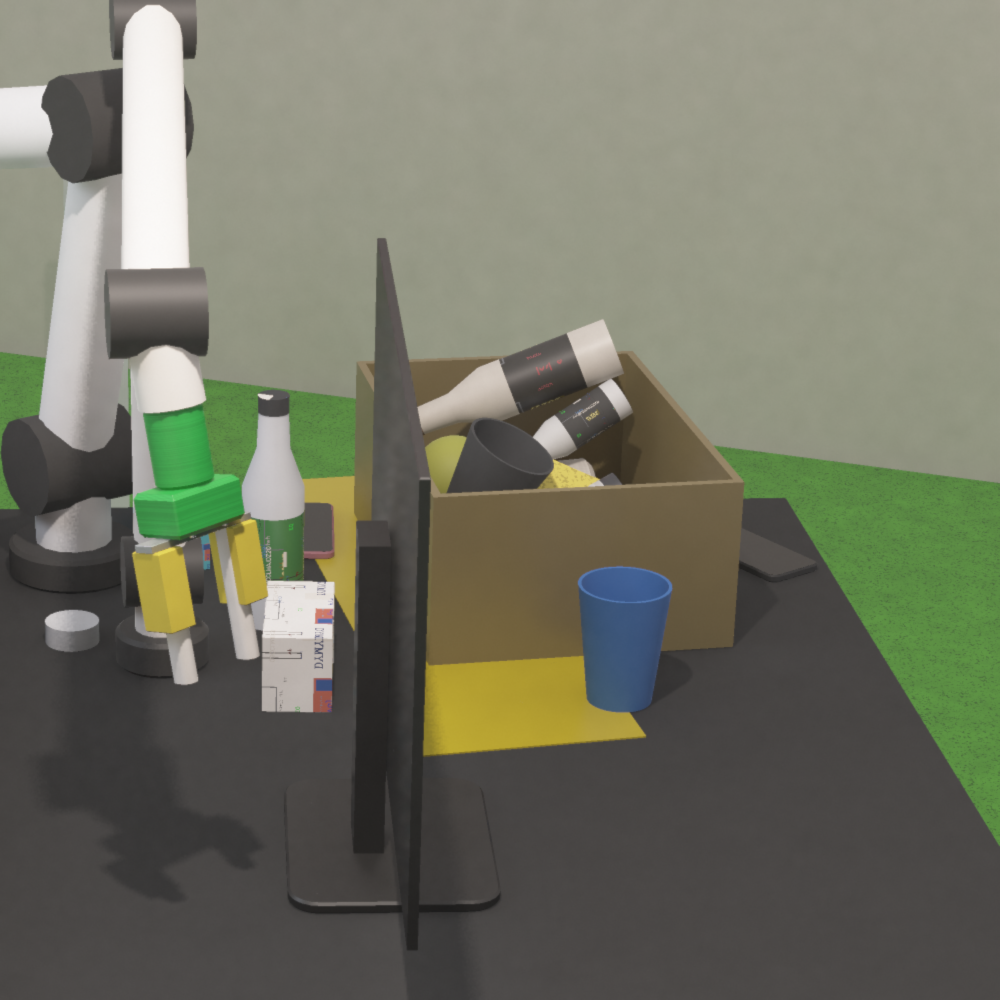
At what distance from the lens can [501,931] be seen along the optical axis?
2265 millimetres

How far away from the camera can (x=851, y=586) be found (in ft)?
17.471

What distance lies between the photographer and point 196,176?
614.4 cm

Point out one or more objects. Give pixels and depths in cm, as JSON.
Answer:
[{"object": "cup", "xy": [622, 635], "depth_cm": 260.7}, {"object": "monitor", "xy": [390, 702], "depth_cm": 229.5}]

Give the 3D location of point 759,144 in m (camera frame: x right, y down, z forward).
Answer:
(0.518, -0.710, 5.769)

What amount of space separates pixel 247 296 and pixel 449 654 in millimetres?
3560

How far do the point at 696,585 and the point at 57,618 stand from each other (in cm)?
61.0

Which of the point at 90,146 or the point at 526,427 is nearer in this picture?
the point at 90,146

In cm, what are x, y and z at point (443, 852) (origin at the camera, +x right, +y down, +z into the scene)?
(-4.6, 28.8, 236.2)

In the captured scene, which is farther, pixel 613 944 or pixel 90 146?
pixel 90 146

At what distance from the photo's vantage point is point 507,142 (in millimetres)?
5919

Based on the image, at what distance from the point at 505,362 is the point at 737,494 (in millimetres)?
343

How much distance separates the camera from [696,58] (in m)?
5.747

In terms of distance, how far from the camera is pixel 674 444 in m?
2.926

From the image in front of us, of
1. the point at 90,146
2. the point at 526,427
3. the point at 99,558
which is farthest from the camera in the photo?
the point at 526,427

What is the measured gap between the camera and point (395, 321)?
2281mm

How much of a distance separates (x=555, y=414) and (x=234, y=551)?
0.946 m

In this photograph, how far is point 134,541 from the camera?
266.4 centimetres
